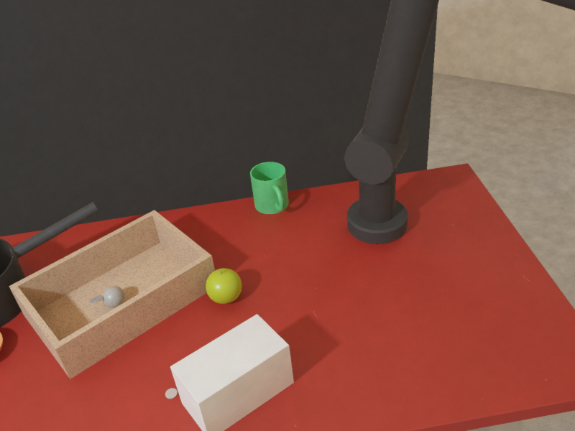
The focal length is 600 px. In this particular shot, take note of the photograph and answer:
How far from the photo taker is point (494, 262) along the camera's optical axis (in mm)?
1109

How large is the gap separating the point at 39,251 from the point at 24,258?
0.109 ft

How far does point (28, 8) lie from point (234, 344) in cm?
90.2

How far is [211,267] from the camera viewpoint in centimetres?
109.2

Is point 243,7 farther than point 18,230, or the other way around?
point 18,230

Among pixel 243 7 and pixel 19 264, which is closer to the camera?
pixel 19 264

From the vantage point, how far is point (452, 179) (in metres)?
1.328

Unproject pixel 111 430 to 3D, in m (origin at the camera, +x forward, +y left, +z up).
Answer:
(0.898, 0.264, -0.322)

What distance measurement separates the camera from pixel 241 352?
878mm

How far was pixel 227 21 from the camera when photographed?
1382mm

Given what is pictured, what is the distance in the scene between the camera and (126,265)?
1.188 meters

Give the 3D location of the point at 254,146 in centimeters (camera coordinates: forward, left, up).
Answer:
(159.1, 8.7, 18.2)

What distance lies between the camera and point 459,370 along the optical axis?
929mm

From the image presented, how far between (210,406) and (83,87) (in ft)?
2.966

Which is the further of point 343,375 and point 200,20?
point 200,20

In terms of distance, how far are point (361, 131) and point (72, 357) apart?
62.6 centimetres

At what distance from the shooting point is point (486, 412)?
0.867m
